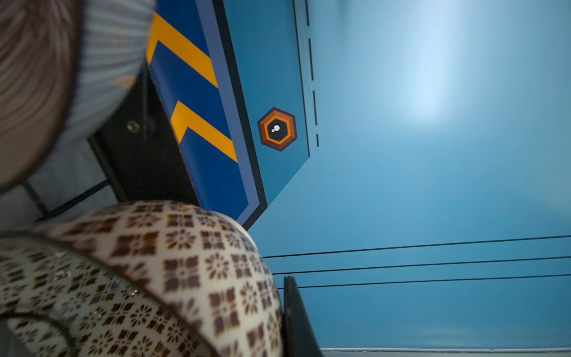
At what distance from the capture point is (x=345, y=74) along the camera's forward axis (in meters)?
0.203

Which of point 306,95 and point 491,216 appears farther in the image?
point 491,216

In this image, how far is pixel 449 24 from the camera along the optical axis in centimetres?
18.1

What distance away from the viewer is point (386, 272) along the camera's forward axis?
1.030ft

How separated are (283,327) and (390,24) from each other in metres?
0.234

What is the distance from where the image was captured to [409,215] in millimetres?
268

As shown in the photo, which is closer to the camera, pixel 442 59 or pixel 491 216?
pixel 442 59

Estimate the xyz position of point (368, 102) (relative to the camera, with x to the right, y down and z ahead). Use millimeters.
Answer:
(96, -70, 213)

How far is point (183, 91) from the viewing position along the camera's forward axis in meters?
0.220

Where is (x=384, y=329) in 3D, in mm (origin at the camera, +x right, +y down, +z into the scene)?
(198, 275, 375)

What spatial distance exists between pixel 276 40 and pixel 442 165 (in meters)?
0.229

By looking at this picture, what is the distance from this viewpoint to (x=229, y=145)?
9.57 inches

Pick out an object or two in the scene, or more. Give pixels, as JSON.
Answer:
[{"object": "white dark-patterned bowl", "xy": [148, 271]}, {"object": "pink striped bowl", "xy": [30, 77]}]

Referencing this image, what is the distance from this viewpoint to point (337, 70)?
0.202m

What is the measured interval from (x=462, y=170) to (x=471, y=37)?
0.132 metres

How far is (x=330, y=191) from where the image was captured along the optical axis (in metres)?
0.261

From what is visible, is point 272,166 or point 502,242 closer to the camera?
point 272,166

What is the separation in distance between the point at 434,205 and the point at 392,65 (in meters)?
0.175
